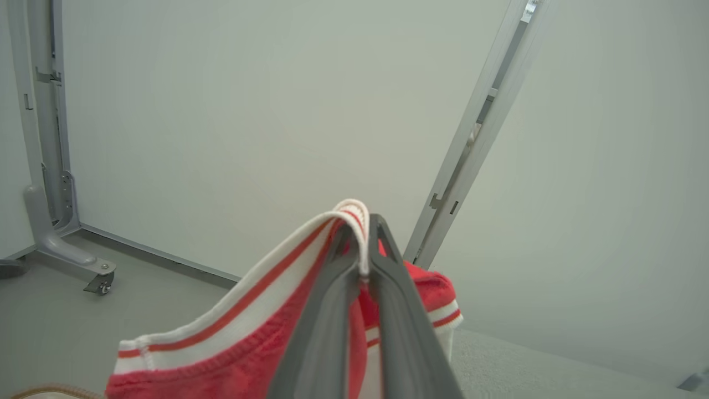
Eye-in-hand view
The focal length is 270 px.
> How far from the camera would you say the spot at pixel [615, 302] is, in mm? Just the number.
691
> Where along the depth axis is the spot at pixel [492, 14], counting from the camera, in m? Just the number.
0.499
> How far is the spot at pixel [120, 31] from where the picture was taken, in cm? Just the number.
57.6
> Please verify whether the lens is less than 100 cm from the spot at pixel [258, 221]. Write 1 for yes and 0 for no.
1
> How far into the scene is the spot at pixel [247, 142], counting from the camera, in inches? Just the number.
25.7
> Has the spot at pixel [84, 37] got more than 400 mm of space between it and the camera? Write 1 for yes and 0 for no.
1
